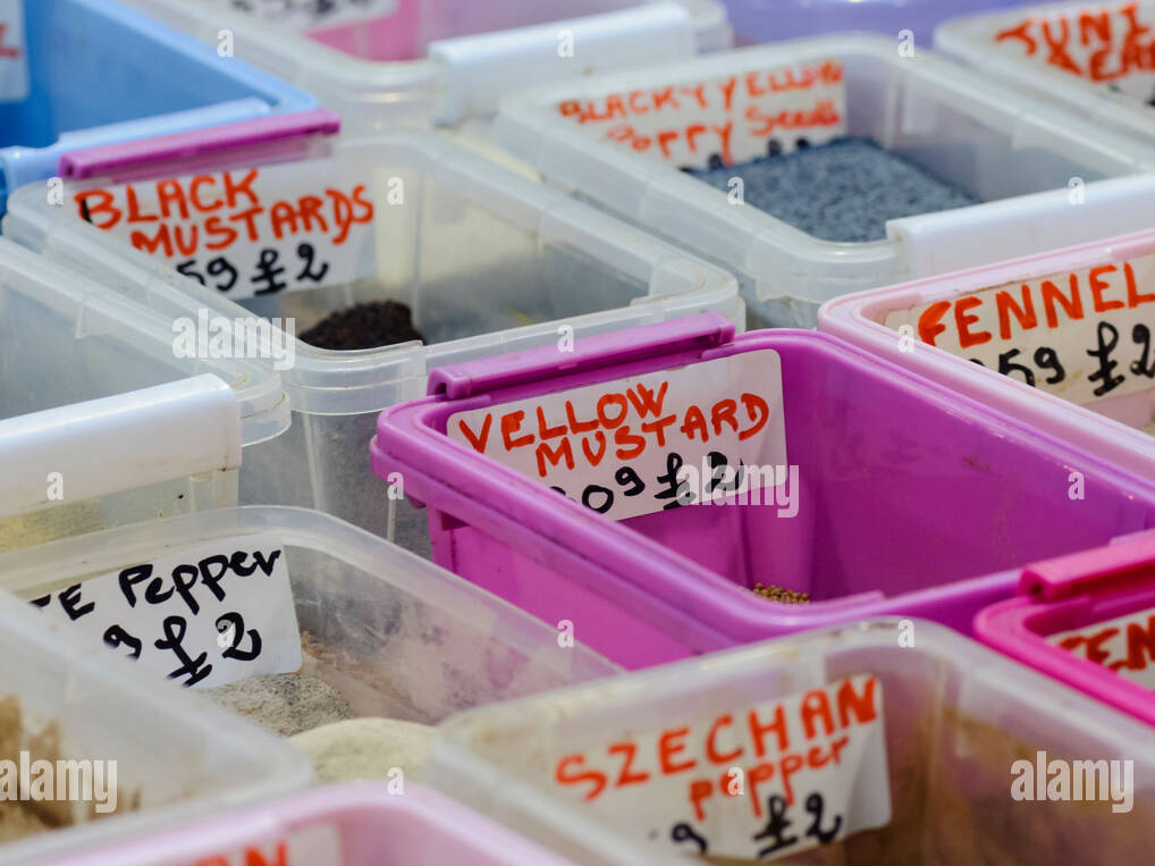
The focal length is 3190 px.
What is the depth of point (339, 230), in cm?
120.4
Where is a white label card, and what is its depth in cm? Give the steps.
Location: (647, 436)
Edge pixels: (452, 438), (782, 423)
Size in pixels = √((782 − 452)² + (438 − 423)²) = 330 px
Physical size ≈ 10.4 cm
Distance = focal length × physical size / size in pixels = 3190 × 10.4 / 330 = 100.5 cm
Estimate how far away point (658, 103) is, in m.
1.281
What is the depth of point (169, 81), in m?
1.284
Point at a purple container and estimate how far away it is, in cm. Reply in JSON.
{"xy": [842, 540], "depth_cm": 102.7}
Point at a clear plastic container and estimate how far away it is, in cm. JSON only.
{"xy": [971, 821], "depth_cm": 82.9}
